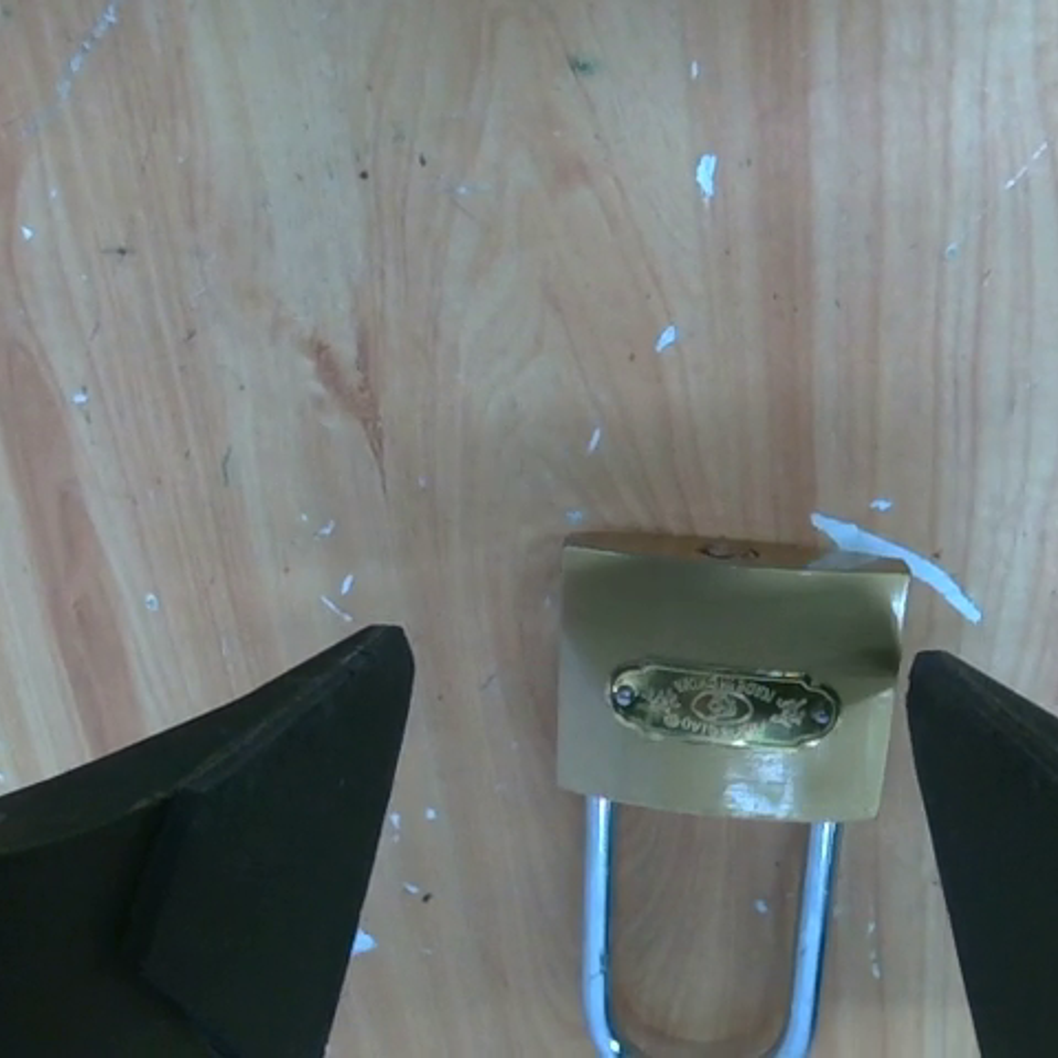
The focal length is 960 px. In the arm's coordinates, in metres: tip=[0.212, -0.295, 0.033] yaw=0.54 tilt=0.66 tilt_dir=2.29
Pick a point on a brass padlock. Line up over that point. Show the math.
Brass padlock: at (728, 706)
Spot straight below the gripper: (663, 640)
Offset right in the image ≈ 0.011 m
Offset up in the image ≈ -0.010 m
Image right, in the arm's axes = (cos(yaw), sin(yaw)) = (cos(0.54), sin(0.54)) = (0.858, 0.514)
Image up, in the arm's axes = (-sin(yaw), cos(yaw)) = (-0.514, 0.858)
Move = offset right × image right + offset up × image up = 0.011 × (0.858, 0.514) + (-0.010) × (-0.514, 0.858) = (0.015, -0.003) m
New position = tip + move = (0.212, -0.295) + (0.015, -0.003) = (0.227, -0.298) m
Distance to move = √(0.015² + (-0.003)²) = 0.015 m
Lined up before the move (within 0.02 m)? 0.015 < 0.02, so yes
